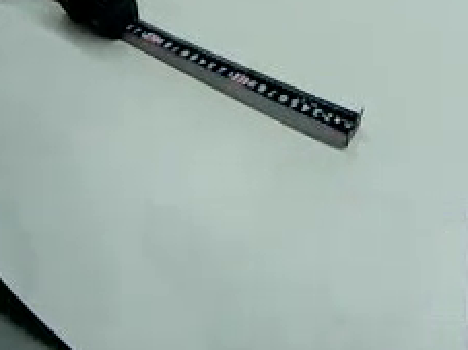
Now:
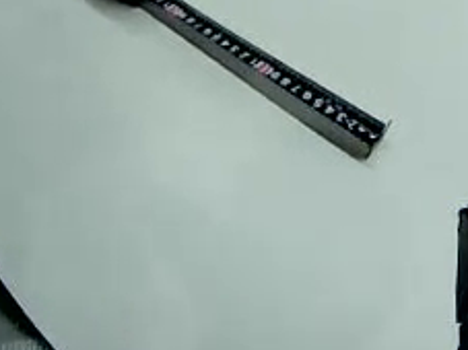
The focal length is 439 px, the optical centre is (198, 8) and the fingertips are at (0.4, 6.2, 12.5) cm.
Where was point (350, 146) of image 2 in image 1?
[329, 137]
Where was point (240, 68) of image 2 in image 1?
[218, 82]
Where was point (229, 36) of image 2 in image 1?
[205, 54]
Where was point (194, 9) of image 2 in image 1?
[170, 34]
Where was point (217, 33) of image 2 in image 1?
[194, 54]
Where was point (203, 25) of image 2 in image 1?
[180, 48]
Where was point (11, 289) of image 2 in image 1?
[29, 306]
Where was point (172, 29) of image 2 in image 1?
[151, 55]
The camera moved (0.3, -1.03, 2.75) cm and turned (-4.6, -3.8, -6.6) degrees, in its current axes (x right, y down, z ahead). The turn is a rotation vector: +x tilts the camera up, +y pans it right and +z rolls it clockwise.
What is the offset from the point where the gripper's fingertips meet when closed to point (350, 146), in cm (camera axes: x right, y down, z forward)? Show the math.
Match in image 1: (329, 137)
Lens distortion: large, but it mostly cancels out here
Without the rotation = (329, 137) rotated by (4.6, 3.8, 6.6) degrees = (344, 118)
Disparity in y = 118 - 146 = -28 px
Pixels from centre = 118 - 8 = 110 px
Depth = (focal length · move down - pixels from centre · move ahead) / disparity = (439 · (-1.03) - 110 · 2.75) / (-28) = (-452.17 - 302.5) / (-28) = -754.67 / (-28) = 27.0 cm
Right of the camera ≈ 10.1 cm
Down from the camera ≈ 9.2 cm
From the fingertips = (right, down, depth) - fingertips = (10.1, 9.2, 27.0) - (0.4, 6.2, 12.5) = (9.7, 3.0, 14.5) cm
Would the fingertips close on that exact spot? no
